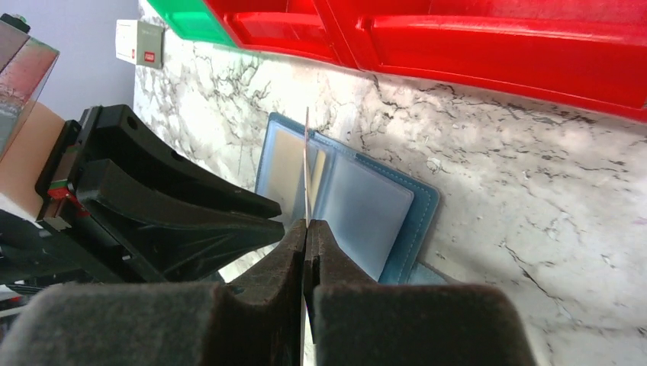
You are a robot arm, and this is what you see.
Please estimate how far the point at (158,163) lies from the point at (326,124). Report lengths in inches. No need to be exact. 4 inches
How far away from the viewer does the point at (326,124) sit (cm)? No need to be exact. 22 centimetres
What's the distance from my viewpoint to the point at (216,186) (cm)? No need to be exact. 21 centimetres
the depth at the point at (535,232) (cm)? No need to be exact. 13 centimetres
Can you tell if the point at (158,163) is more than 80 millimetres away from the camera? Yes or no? yes
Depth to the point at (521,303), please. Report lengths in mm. 140 millimetres
